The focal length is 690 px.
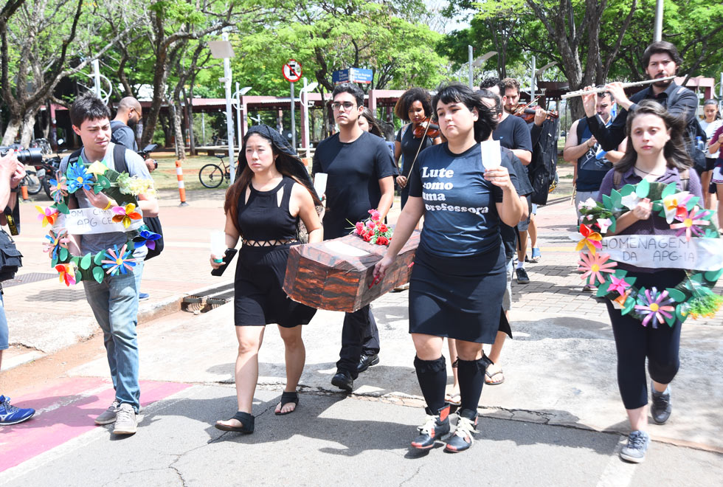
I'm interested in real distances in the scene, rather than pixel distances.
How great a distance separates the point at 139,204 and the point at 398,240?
1.65 m

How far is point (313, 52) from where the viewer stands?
76.3ft

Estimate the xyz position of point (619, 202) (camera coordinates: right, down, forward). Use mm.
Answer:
(1311, -208, 3514)

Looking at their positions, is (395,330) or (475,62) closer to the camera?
(395,330)

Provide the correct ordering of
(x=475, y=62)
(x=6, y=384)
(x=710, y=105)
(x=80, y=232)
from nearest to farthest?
(x=80, y=232) < (x=6, y=384) < (x=710, y=105) < (x=475, y=62)

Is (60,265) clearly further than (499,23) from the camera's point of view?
No

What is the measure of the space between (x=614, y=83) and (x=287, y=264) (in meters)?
2.39

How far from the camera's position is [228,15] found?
18.9m

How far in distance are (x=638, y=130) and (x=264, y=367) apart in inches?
126

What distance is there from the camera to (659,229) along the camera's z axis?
351cm

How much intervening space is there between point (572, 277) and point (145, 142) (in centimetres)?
1646

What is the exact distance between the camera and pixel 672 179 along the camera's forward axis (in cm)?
354

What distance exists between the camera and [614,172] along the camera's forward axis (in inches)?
146

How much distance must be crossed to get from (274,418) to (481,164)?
2067mm

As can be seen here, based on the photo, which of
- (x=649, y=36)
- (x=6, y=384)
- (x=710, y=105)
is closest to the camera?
(x=6, y=384)

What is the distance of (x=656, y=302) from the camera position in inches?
135

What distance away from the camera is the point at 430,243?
364 cm

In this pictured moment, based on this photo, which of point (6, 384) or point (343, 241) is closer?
point (343, 241)

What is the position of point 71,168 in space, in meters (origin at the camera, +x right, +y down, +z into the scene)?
(-1.76, -0.45, 4.18)

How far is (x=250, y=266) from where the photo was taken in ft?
13.7

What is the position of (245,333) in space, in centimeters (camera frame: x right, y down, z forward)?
(-69, 53, 411)

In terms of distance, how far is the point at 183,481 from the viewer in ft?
11.5

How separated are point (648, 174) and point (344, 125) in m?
2.09
